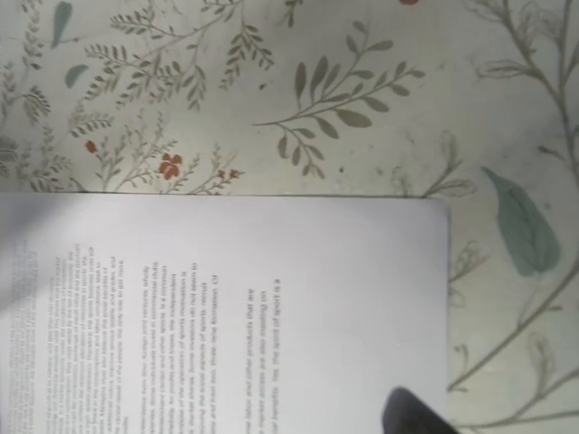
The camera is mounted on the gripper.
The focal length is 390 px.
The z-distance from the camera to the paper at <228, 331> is 18.9cm.
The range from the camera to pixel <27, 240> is 24.2cm.
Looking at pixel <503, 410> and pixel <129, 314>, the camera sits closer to pixel <503, 410>.
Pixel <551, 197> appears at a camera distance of 14.7cm.
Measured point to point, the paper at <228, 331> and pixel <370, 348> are 6.4cm apart.
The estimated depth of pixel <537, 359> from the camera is 15.1cm.
